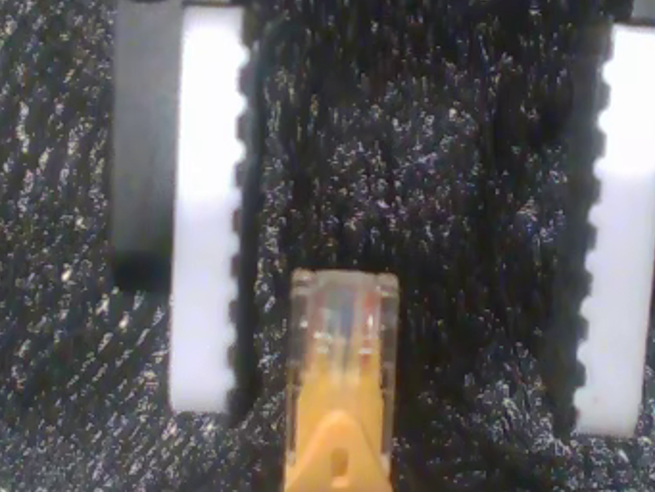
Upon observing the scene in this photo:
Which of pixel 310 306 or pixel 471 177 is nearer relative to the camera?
pixel 310 306

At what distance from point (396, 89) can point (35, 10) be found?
0.131 meters

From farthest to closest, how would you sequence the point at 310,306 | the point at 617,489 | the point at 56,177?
the point at 56,177
the point at 617,489
the point at 310,306

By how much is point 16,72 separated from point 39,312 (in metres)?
0.086

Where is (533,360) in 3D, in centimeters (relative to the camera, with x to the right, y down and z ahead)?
(6.7, 3.7, 38.0)

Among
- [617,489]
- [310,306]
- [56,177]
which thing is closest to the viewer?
[310,306]

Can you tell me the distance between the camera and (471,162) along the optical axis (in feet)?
1.294

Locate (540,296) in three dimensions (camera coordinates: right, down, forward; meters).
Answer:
(0.070, 0.017, 0.384)

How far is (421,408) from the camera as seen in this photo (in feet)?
1.245

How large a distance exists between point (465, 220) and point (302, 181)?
0.187ft

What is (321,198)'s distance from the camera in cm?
39.7

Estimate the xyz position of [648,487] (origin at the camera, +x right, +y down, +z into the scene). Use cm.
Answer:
(10.2, 7.6, 36.8)

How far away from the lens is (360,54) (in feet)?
1.328

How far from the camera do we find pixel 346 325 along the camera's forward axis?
4.88 inches

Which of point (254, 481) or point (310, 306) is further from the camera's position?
point (254, 481)

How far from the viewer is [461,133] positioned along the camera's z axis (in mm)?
397

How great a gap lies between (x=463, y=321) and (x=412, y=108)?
75 mm

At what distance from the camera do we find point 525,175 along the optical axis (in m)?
0.392

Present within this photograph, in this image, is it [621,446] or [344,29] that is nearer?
[621,446]

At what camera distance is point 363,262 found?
0.392m

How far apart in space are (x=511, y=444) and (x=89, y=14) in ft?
0.682

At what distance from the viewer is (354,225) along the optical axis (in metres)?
0.394

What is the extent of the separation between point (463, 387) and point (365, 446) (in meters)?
0.263
